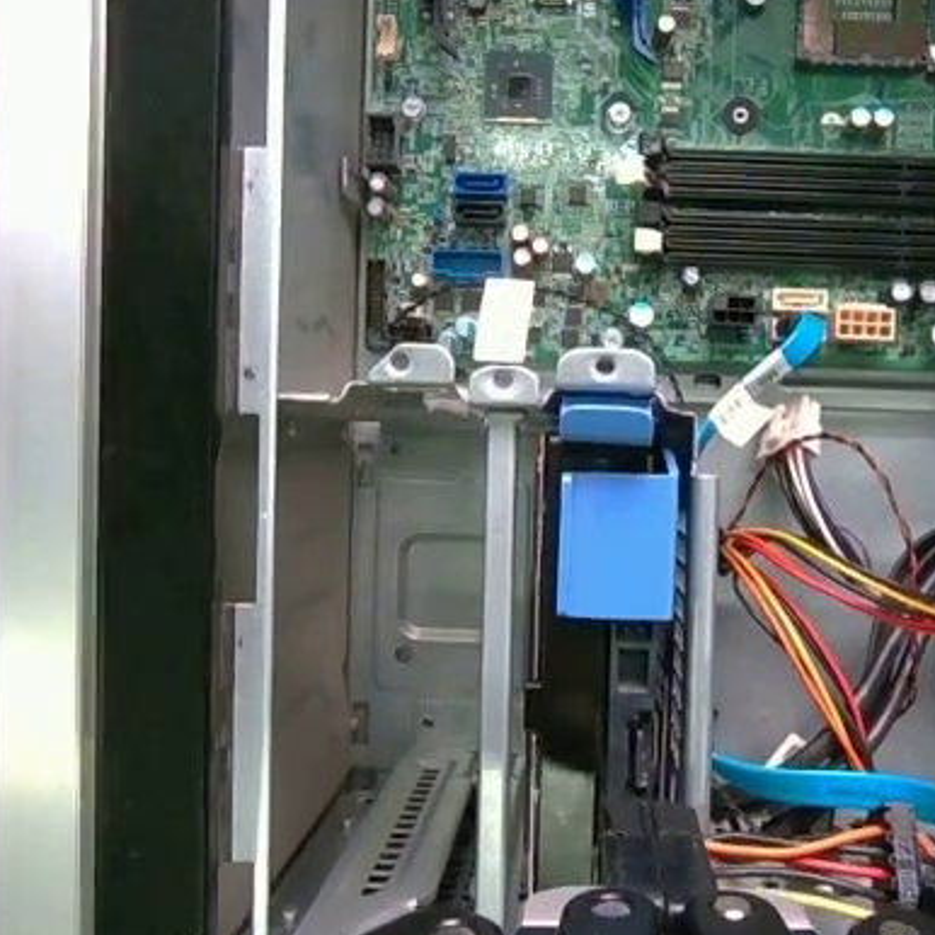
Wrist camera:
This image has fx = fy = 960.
I want to know how far the blue bracket seen at column 616, row 514 is from the camera. [inches] Reply in plain English.
6.7 inches from the camera.
Range to the motherboard, in inches? Reply in plain English.
Somewhere near 12.0 inches.
How wide does the blue bracket seen at column 616, row 514 measure, in inches? Reply in plain English.
Looks like 0.8 inches.
